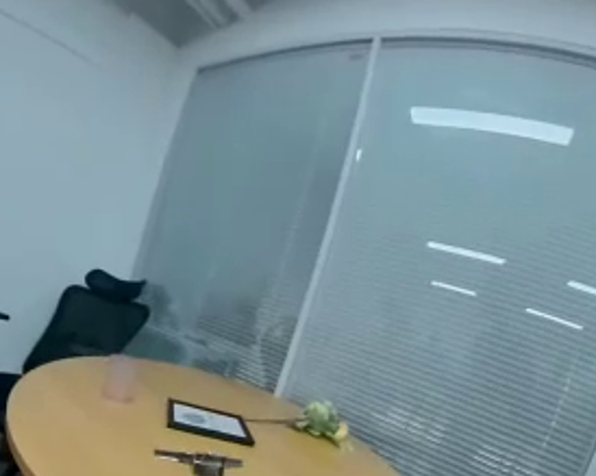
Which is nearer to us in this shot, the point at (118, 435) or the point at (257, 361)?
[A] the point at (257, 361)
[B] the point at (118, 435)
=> B
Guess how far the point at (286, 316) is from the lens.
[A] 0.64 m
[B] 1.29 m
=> B
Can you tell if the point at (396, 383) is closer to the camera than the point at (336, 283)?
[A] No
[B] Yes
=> B
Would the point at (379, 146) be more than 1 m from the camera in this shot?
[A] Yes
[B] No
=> A
